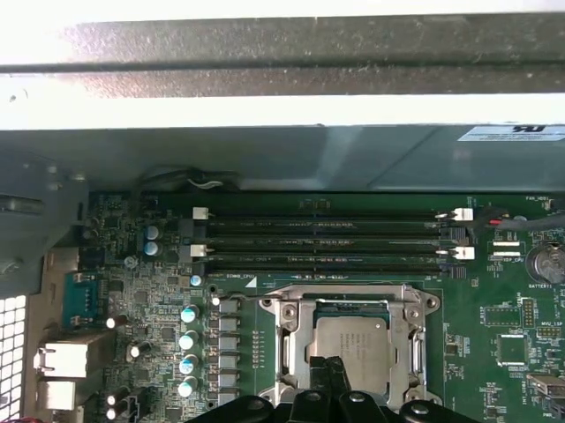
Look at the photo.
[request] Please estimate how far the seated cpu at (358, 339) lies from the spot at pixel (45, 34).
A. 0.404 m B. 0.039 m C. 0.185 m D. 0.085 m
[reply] C. 0.185 m
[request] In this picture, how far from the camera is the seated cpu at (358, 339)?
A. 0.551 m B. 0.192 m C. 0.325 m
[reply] B. 0.192 m
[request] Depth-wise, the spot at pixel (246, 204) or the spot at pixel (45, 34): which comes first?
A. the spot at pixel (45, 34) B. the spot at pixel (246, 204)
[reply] A. the spot at pixel (45, 34)
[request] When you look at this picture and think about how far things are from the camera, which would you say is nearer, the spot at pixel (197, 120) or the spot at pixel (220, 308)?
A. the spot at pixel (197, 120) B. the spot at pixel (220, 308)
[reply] A. the spot at pixel (197, 120)
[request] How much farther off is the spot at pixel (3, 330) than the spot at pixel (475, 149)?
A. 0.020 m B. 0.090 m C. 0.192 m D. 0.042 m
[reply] D. 0.042 m
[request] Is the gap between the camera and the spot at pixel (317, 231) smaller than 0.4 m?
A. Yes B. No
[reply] A. Yes
